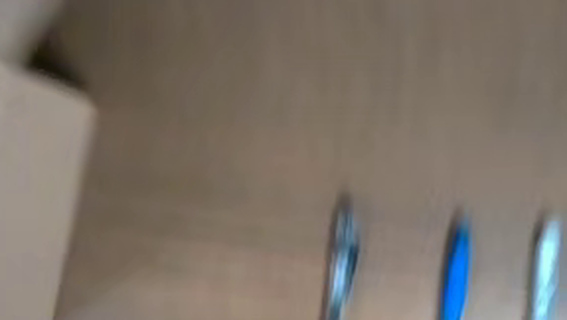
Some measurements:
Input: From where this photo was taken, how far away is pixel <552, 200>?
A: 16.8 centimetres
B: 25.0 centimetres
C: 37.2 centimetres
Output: C
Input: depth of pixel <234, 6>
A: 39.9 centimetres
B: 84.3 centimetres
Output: A
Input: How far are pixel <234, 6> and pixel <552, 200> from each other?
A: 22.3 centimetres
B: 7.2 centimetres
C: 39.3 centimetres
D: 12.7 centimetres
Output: A
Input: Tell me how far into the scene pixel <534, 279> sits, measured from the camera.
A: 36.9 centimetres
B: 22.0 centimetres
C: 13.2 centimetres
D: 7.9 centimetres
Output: A
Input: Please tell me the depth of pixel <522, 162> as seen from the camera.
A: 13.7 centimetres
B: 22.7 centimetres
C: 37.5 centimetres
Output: C
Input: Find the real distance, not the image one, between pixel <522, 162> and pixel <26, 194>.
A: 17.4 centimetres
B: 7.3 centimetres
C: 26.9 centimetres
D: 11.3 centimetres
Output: C
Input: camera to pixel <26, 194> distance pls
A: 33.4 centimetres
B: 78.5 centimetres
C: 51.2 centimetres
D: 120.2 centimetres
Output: A
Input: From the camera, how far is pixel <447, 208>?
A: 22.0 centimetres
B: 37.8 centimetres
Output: B
